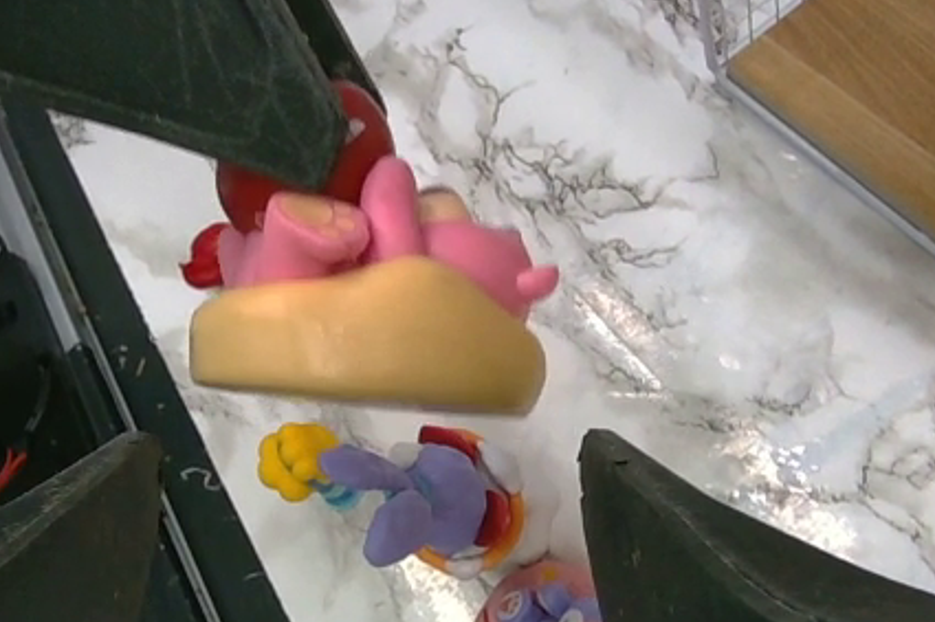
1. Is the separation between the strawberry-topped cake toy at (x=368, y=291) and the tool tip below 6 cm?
yes
